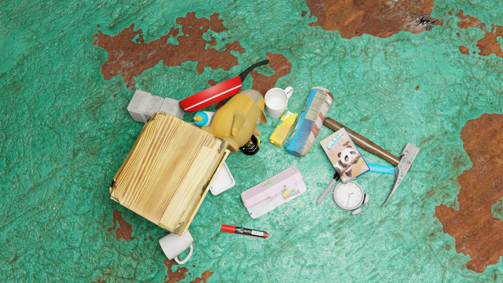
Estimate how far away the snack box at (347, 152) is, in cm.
110.2
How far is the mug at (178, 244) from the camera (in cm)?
111.2
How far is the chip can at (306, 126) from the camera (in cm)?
116.0
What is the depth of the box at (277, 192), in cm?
112.7
